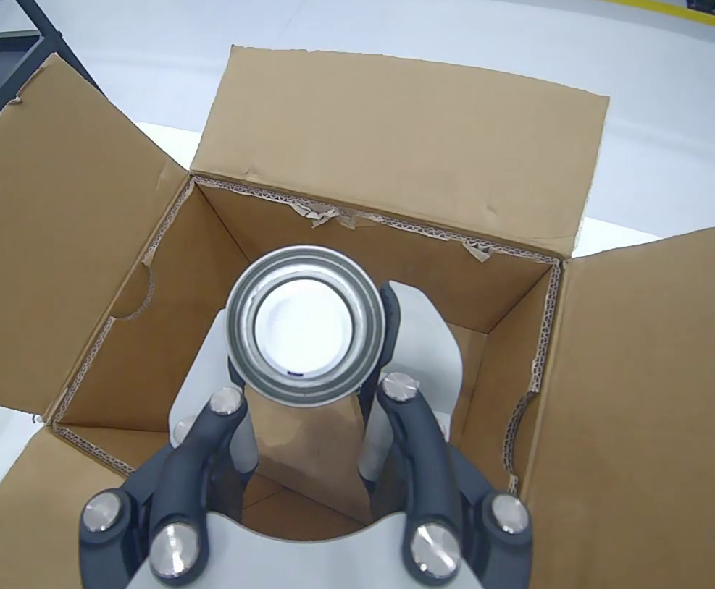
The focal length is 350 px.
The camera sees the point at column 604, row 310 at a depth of 198 mm.
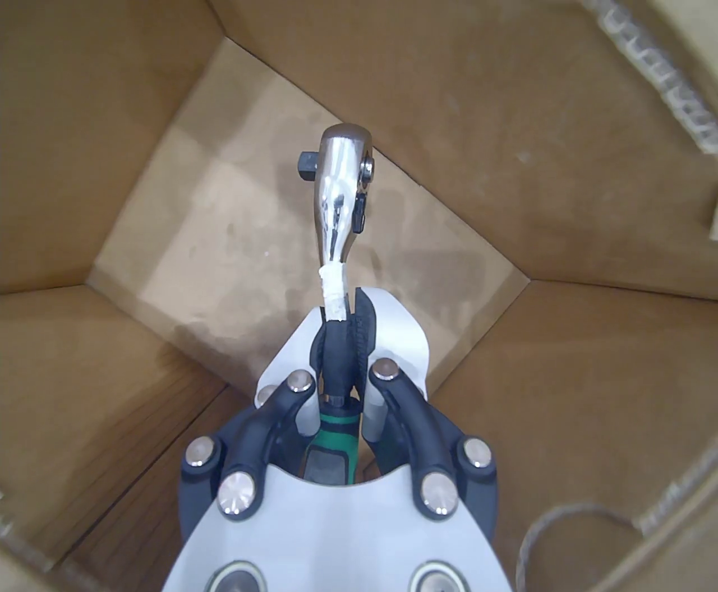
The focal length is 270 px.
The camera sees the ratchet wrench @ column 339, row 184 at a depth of 98 mm.
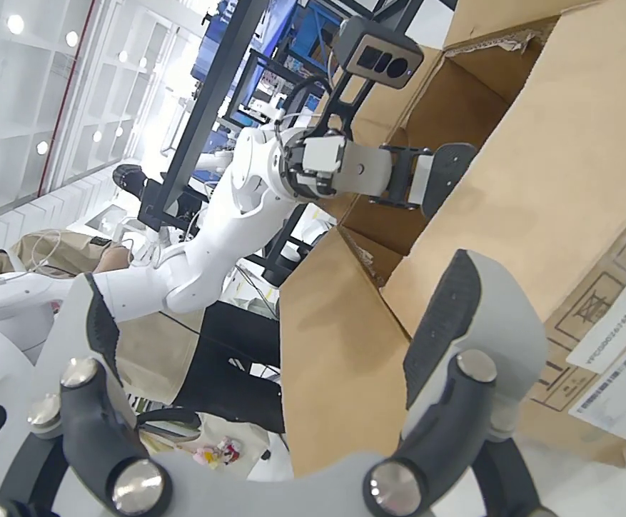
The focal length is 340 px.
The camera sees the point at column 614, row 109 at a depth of 169 mm.
